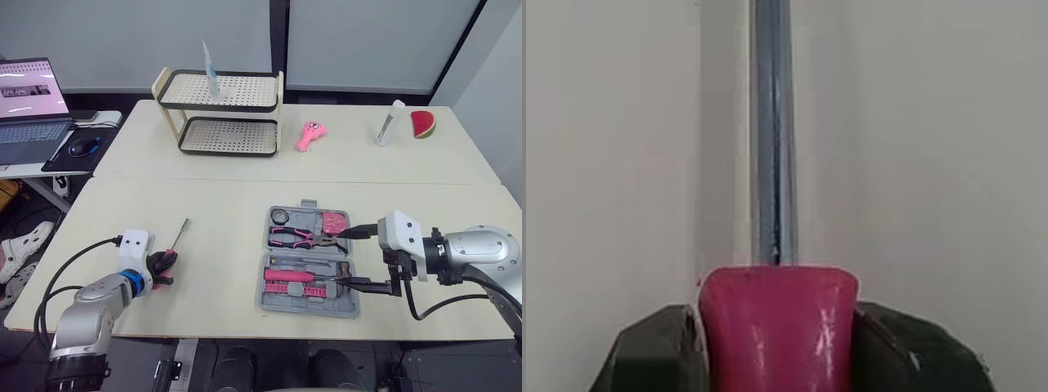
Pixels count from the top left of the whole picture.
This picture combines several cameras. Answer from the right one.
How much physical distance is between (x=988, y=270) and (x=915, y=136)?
0.078ft

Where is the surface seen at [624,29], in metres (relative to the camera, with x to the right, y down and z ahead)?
(-0.027, -0.027, 0.132)

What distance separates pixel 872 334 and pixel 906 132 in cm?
5.1

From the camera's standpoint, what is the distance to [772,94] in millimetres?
112

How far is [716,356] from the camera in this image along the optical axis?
87 millimetres

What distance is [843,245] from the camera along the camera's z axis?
118 mm

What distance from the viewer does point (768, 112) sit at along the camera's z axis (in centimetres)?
11.1

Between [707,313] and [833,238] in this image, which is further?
[833,238]

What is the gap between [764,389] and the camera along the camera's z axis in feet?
0.27

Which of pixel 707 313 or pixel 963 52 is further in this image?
pixel 963 52

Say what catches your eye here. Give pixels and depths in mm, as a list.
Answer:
- screwdriver [767,74]: 113 mm

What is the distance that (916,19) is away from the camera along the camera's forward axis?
5.43 inches

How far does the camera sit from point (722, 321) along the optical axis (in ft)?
0.29

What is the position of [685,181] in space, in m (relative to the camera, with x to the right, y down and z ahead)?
(-0.015, -0.002, 0.121)

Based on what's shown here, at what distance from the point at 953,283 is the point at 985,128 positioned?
2.7cm

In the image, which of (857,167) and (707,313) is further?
(857,167)

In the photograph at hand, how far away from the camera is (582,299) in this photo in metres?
0.11
